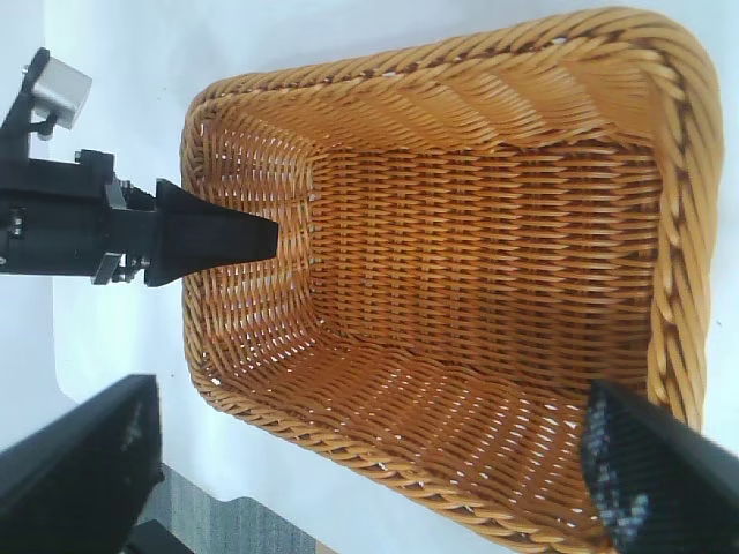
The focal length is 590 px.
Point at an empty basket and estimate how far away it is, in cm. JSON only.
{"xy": [681, 231], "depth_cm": 17.4}
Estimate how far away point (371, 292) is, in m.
0.357
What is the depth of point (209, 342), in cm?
35.5
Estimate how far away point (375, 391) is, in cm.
31.7
